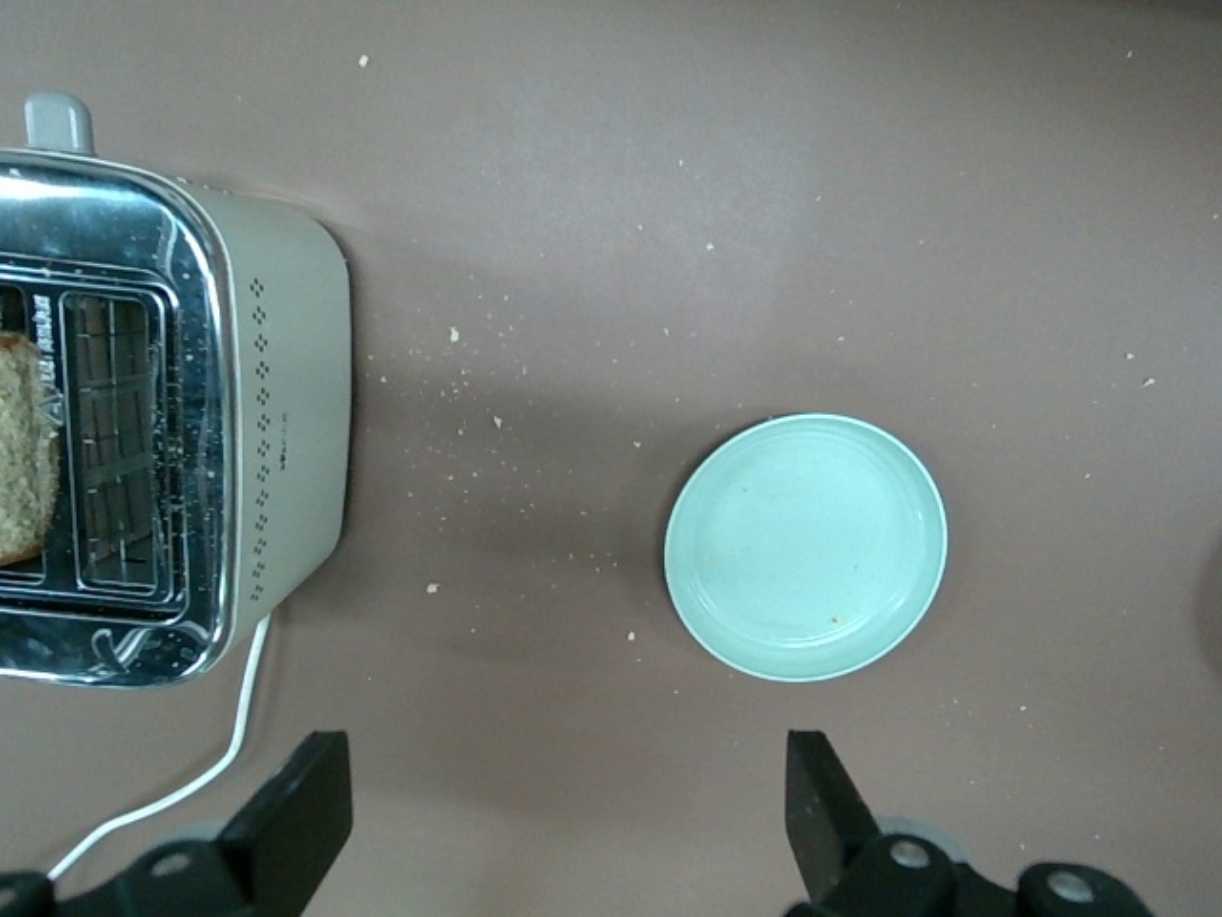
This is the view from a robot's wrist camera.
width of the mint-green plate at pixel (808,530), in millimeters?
Just about 198 millimeters.
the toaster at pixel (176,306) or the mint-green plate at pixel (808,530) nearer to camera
The toaster is the nearer one.
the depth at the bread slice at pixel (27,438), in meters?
Maybe 0.333 meters.
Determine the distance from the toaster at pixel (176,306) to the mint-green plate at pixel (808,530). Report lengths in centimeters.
Close to 40.7 centimeters.
